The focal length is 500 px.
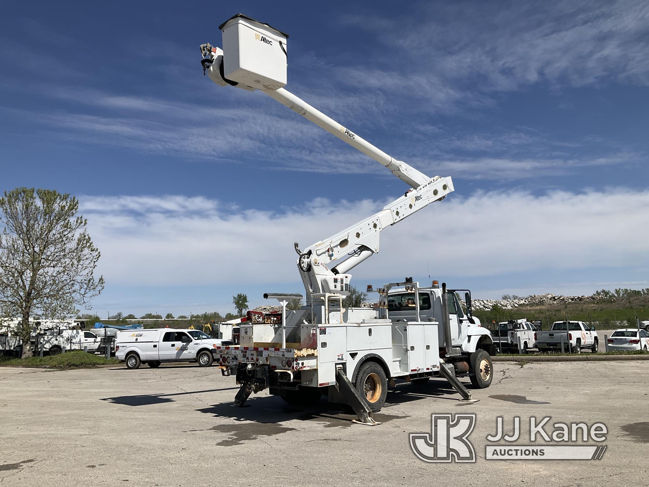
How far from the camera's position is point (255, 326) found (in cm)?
1048

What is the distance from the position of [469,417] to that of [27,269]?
24513mm

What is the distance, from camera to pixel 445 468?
6.37 metres

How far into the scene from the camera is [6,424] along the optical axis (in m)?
9.60

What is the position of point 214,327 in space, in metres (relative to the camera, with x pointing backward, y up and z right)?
(-31.42, -5.24, -6.86)

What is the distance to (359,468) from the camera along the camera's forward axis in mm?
6332

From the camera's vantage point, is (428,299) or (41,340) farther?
(41,340)

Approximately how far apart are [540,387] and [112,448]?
10861mm

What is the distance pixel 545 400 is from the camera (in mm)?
11289

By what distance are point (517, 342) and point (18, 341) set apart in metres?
26.8

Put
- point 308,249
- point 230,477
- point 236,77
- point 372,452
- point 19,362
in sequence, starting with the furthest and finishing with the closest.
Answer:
1. point 19,362
2. point 308,249
3. point 236,77
4. point 372,452
5. point 230,477

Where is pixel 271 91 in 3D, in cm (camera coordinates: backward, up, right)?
(-965, 291, -101)

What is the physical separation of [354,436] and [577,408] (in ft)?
16.5

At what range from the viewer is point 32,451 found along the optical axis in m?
7.43

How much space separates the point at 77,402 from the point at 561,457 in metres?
11.1

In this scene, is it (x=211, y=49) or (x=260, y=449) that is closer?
(x=260, y=449)

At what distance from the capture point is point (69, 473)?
20.5 ft

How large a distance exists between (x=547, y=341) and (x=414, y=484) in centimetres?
2128

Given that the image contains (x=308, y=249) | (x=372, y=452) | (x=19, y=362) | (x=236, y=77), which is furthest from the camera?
(x=19, y=362)

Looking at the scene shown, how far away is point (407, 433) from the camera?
8.32 meters

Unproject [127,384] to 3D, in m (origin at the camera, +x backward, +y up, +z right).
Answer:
(-16.38, -4.58, -6.41)

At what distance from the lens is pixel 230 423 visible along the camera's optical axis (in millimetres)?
9500

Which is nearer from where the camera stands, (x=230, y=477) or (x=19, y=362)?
(x=230, y=477)
